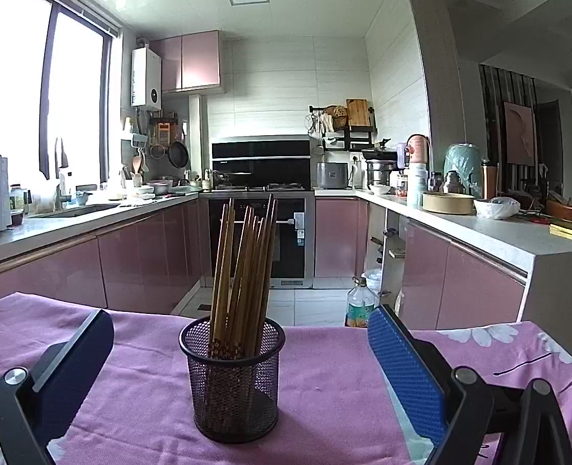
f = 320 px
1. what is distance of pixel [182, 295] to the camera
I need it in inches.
The depth is 80.0 in.
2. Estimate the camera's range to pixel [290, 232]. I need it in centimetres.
Around 238.6 cm.
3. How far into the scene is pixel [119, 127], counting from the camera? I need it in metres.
The depth is 2.042 m.
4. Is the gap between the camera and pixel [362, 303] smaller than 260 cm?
yes
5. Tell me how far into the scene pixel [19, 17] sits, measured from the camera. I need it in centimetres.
I'd say 91.5 cm.
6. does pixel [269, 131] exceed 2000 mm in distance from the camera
yes
